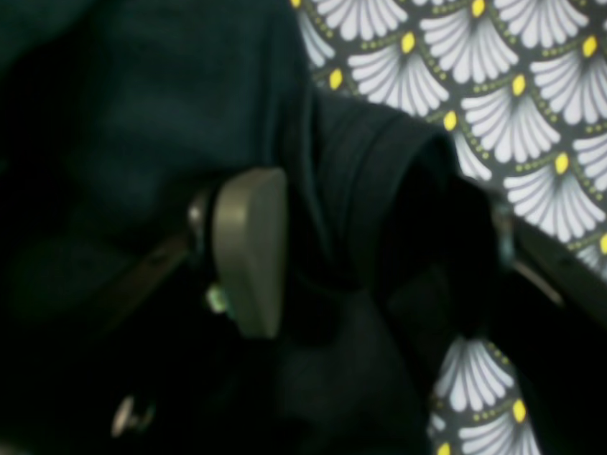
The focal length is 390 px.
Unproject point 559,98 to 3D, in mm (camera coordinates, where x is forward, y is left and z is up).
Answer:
(114, -81, 41)

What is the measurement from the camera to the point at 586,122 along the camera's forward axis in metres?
0.113

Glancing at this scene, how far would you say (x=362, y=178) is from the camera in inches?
3.88

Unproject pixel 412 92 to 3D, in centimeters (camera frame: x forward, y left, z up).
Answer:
(11.8, -3.4, 4.2)

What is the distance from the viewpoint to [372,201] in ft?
0.319

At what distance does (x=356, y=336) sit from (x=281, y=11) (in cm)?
9.1

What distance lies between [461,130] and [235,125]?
6.7 centimetres

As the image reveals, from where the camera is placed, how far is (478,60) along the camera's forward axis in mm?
117

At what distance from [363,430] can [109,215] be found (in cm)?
8.3

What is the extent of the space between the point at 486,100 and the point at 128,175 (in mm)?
104

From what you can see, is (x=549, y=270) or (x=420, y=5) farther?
(x=420, y=5)

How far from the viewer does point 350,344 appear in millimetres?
101

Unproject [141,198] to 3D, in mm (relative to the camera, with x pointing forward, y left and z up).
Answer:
(105, 39, 7)

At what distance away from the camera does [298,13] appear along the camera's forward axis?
0.400 feet

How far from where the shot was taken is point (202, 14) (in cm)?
10.8

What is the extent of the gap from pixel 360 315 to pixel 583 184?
0.082 metres

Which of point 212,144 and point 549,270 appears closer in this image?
point 549,270

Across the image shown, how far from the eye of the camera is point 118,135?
0.345ft

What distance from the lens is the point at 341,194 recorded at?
3.94 inches

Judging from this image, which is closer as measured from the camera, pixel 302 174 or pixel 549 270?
pixel 549 270

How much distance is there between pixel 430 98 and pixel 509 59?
1.14 inches
